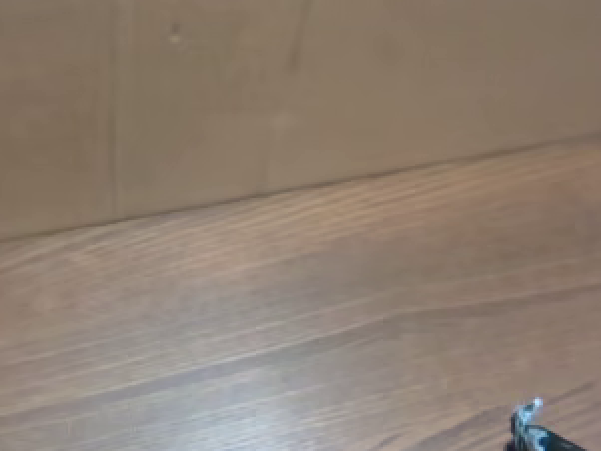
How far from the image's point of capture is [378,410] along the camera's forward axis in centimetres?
57.6

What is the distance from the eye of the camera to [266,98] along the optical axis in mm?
549

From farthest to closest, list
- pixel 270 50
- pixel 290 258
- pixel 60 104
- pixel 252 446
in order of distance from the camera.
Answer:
1. pixel 290 258
2. pixel 252 446
3. pixel 270 50
4. pixel 60 104

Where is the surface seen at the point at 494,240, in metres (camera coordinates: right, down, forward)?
(0.193, 0.015, 0.699)

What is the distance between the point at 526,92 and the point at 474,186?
110 mm

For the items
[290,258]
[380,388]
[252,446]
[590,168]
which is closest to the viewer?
[252,446]

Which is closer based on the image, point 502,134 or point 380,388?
point 380,388

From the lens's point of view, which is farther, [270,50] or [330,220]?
[330,220]

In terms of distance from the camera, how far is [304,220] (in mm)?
667

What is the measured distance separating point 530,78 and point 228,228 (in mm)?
322

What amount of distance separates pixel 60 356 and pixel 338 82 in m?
0.336

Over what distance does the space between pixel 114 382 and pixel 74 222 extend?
16.0cm

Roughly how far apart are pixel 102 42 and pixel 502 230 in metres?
0.455

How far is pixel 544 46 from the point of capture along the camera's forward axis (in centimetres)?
62.3

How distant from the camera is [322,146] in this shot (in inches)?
25.12

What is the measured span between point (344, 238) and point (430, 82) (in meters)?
0.168

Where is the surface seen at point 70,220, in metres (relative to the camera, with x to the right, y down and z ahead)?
(-0.218, -0.005, 0.593)

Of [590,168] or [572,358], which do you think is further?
[590,168]

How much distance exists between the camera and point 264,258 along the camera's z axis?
63.3 cm

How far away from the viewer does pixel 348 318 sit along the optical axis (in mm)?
617

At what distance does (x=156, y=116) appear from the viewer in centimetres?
51.9

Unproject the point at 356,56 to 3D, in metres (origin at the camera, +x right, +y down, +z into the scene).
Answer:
(0.044, -0.138, 0.545)

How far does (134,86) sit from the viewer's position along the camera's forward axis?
0.482m
